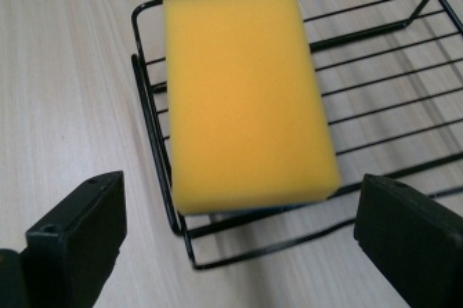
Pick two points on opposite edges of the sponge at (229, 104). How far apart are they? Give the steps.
Actual size ≈ 6.7 cm
Opposite edges: (168, 107), (320, 100)
Apparent size = sqrt((320 - 168)^2 + (107 - 100)^2) = 152 px
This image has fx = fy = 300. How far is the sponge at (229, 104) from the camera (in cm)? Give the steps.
Depth = focal length * actual size / apparent size = 300 * 6.7 / 152 = 13.2 cm
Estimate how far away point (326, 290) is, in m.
0.169
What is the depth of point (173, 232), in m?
0.183
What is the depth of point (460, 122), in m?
0.195
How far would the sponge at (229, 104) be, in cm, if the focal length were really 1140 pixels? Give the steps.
Depth = focal length * actual size / apparent size = 1140 * 6.7 / 152 = 50.2 cm
